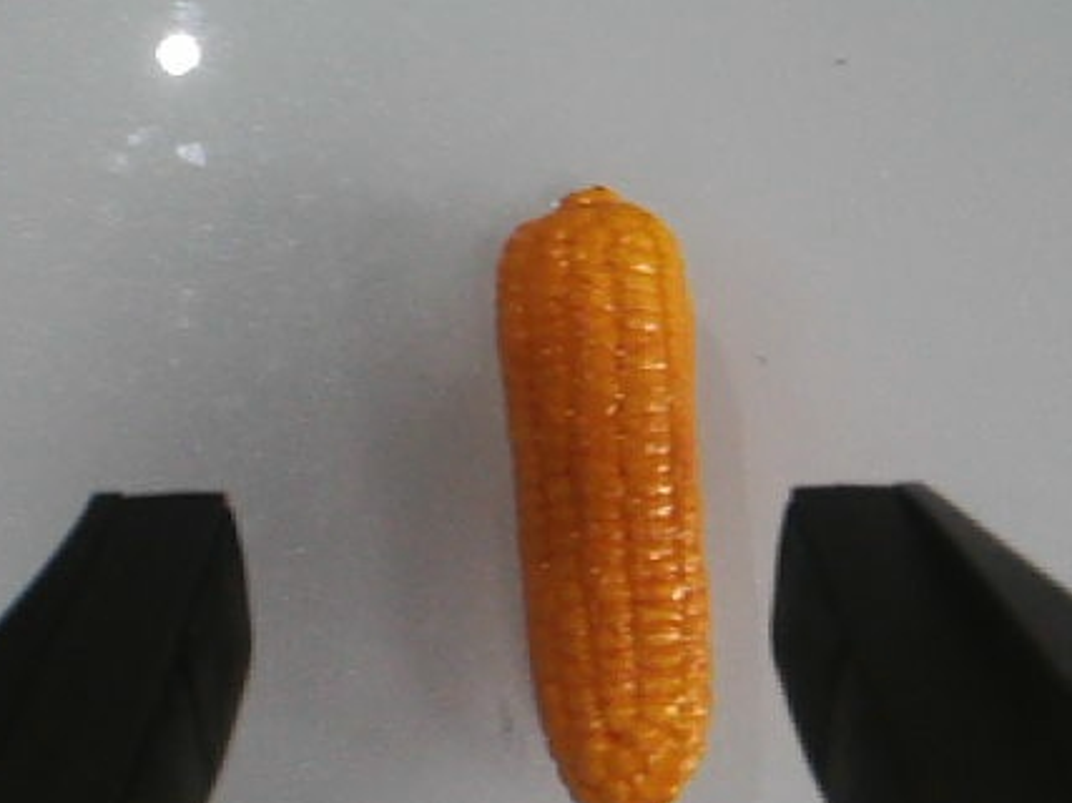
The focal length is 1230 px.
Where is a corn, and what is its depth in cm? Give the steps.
Location: (598, 340)
Edges: (520, 522), (698, 511)
Apparent span = √((698 − 520)² + (522 − 511)²) = 178 px
Physical span ≈ 3.8 cm
Depth = focal length × physical span ÷ apparent span = 1230 × 3.8 ÷ 178 = 26.3 cm
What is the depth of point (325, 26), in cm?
34.3
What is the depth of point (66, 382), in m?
0.314
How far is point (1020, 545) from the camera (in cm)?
29.2
